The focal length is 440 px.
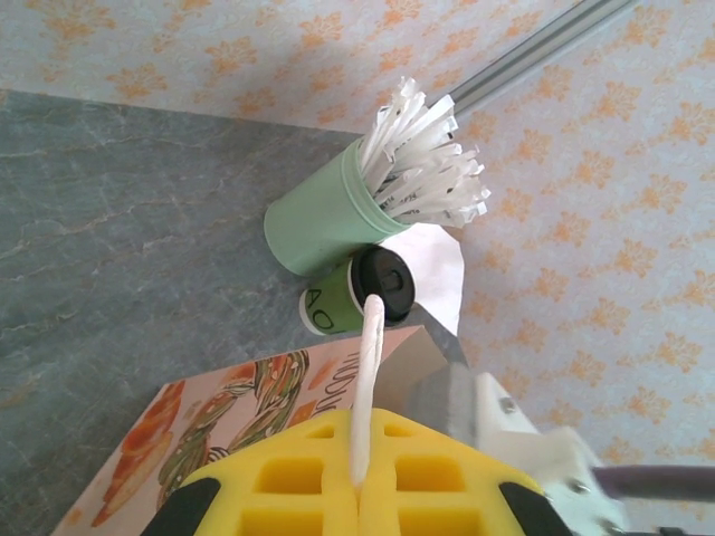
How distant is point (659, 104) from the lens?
0.583m

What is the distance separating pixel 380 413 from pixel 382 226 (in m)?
0.366

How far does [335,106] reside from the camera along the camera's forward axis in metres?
0.627

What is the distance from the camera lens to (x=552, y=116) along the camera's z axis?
665 millimetres

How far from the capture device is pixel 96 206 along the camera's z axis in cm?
39.0

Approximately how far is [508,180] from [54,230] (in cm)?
63.0

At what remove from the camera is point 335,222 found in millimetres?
456

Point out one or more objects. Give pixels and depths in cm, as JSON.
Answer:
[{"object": "mint-green straw holder", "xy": [318, 217], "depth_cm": 46.6}, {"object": "takeout coffee", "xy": [337, 304], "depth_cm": 46.5}]

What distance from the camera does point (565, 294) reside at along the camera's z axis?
694mm

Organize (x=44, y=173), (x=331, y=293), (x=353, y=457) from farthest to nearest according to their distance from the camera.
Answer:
(x=331, y=293)
(x=44, y=173)
(x=353, y=457)

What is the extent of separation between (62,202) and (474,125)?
24.22 inches

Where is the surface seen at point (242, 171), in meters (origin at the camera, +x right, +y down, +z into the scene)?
(-0.132, -0.118, 0.529)

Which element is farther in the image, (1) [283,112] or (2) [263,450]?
(1) [283,112]

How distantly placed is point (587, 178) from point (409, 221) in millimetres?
371

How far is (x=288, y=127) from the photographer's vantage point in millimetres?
620

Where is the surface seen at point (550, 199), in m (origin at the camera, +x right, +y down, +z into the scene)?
(0.311, -0.109, 0.686)

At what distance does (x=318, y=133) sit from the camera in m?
0.666

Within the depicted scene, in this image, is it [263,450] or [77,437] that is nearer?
[263,450]
